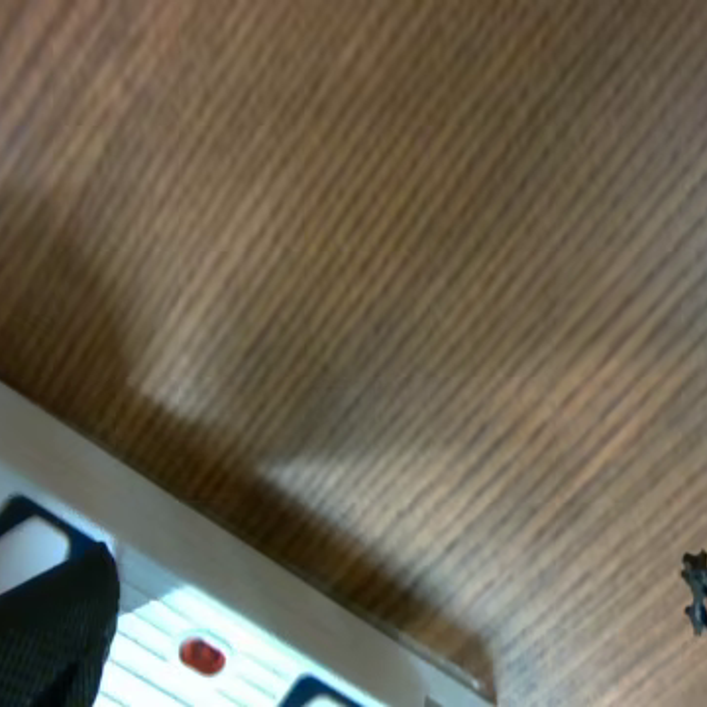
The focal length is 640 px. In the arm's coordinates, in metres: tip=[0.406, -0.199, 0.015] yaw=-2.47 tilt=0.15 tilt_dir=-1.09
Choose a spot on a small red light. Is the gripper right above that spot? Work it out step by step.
Small red light: at (201, 654)
Where the gripper would land: (420, 504)
Gap right in the image ≈ -0.036 m
Gap up in the image ≈ -0.016 m
Image right, in the arm's axes = (cos(yaw), sin(yaw)) = (cos(-2.47), sin(-2.47)) = (-0.783, -0.622)
Image up, in the arm's axes = (-sin(yaw), cos(yaw)) = (0.622, -0.783)
Move = gap right × image right + gap up × image up = -0.036 × (-0.783, -0.622) + (-0.016) × (0.622, -0.783) = (0.018, 0.035) m
New position = tip + move = (0.406, -0.199) + (0.018, 0.035) = (0.424, -0.164) m
Length of the move = √(0.018² + 0.035²) = 0.039 m
Lined up (within 0.02 m)? 0.039 ≥ 0.02, so no
